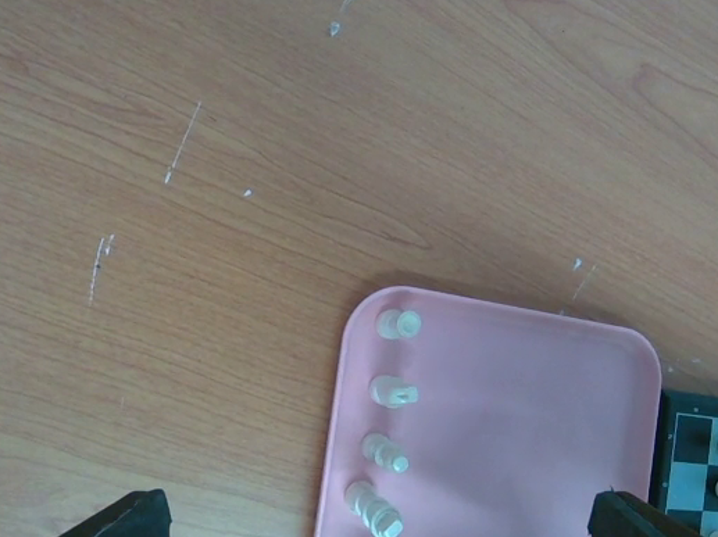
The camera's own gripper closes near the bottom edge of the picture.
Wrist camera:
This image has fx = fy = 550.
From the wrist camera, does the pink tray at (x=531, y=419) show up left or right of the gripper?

Right

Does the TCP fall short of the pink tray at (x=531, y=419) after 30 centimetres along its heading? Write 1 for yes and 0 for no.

0

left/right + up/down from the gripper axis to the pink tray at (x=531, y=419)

9.5 centimetres right, 12.3 centimetres down

